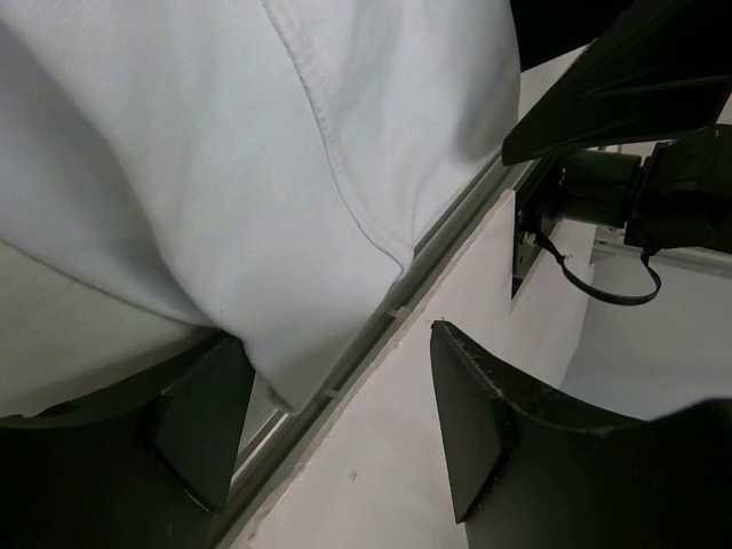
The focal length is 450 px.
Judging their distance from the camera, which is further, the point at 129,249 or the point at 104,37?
the point at 129,249

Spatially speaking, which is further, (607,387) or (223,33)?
(607,387)

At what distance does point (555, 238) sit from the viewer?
1.551 feet

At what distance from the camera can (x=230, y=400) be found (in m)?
0.122

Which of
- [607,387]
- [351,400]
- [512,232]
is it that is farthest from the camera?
[607,387]

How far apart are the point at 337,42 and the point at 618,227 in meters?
0.329

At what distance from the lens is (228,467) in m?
0.121

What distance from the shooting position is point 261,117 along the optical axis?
0.402 feet

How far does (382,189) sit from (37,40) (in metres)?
0.112

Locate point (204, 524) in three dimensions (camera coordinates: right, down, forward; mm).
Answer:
(-36, 57, 103)

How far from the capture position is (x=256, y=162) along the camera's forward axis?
0.125m

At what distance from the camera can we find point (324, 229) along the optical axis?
15.0 centimetres

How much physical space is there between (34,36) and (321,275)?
97 millimetres

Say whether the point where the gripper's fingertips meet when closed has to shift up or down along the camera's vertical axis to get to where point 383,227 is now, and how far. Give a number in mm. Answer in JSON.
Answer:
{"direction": "up", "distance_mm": 36}

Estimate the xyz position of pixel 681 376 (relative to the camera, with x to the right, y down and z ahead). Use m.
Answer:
(0.622, 0.188, 0.853)

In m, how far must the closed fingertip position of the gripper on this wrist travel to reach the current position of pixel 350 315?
0.023

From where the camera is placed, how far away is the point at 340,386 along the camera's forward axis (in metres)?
0.213

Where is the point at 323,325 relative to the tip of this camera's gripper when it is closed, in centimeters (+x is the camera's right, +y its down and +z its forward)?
(-0.7, 0.0, 1.4)

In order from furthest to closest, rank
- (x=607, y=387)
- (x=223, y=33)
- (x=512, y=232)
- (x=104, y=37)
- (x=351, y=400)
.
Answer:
1. (x=607, y=387)
2. (x=512, y=232)
3. (x=351, y=400)
4. (x=223, y=33)
5. (x=104, y=37)

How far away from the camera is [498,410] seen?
0.078 metres

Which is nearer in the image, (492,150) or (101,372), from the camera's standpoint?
(101,372)

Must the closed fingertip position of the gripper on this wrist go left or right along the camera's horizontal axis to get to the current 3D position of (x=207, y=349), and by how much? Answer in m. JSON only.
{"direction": "left", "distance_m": 0.032}

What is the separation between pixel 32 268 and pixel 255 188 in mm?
57

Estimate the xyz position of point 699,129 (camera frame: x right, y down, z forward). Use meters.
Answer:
(0.135, -0.059, 0.175)

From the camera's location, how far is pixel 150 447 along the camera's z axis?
0.252 ft

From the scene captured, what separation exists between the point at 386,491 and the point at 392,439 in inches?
1.59

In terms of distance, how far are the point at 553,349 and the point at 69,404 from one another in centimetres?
69.5
